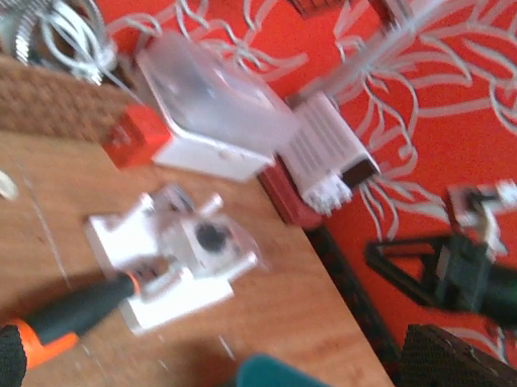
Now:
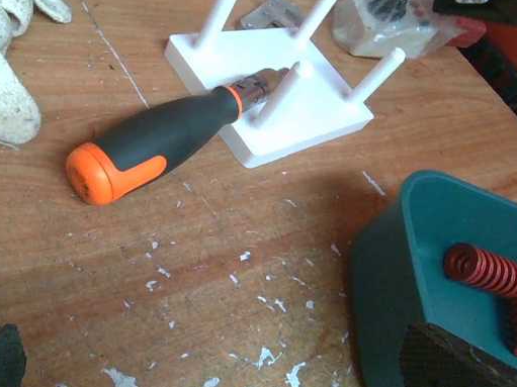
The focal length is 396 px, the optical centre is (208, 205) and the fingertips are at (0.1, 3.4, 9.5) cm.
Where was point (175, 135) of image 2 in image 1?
[85, 315]
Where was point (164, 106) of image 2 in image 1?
[80, 288]
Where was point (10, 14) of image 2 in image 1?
out of view
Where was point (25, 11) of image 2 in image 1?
out of view
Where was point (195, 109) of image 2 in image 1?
[103, 292]
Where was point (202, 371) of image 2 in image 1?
out of view
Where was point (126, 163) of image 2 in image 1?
[47, 338]
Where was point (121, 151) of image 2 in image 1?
[45, 328]
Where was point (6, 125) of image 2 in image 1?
out of view
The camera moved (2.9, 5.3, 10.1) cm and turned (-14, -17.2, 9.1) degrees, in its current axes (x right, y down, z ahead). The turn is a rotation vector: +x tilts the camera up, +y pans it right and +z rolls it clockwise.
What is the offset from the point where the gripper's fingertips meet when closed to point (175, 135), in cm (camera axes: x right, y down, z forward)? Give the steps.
In image 1: (85, 315)
Lens distortion: small
With the camera's turn undone = (85, 315) rotated by (14, 17.2, -9.1) degrees = (220, 220)
Parallax in y = 220 - 135 = 85 px
Pixels from centre = 220 - 205 = 15 px
Depth = (focal length * move down - pixels from centre * move ahead) / parallax = (396 * 5.3 - 15 * 10.1) / 85 = (2098.8 - 151.5) / 85 = 1947.3 / 85 = 22.9 cm
Right of the camera = (x - centre x) * depth / focal length = (175 - 208) * 22.9 / 396 = -1.9 cm
Down from the camera = (y - centre y) * depth / focal length = (135 - 205) * 22.9 / 396 = -4.0 cm
Offset = (right, down, depth) - fingertips = (-1.9, -4.0, 22.9) - (0.1, 3.4, 9.5) = (-2.0, -7.4, 13.4) cm
Between the fingers? no
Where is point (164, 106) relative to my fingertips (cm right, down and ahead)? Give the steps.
In image 1: (80, 288)
Lens distortion: small
With the camera's turn undone = (80, 288) rotated by (14, 17.2, -9.1) degrees = (211, 197)
Parallax in y = 197 - 106 = 91 px
Pixels from centre = 197 - 205 = -8 px
Depth = (focal length * move down - pixels from centre * move ahead) / parallax = (396 * 5.3 - (-8) * 10.1) / 91 = (2098.8 - (-80.8)) / 91 = 2179.6 / 91 = 24.0 cm
Right of the camera = (x - centre x) * depth / focal length = (164 - 208) * 24.0 / 396 = -2.7 cm
Down from the camera = (y - centre y) * depth / focal length = (106 - 205) * 24.0 / 396 = -6.0 cm
Offset = (right, down, depth) - fingertips = (-2.7, -6.0, 24.0) - (0.1, 3.4, 9.5) = (-2.8, -9.4, 14.5) cm
Between the fingers? no
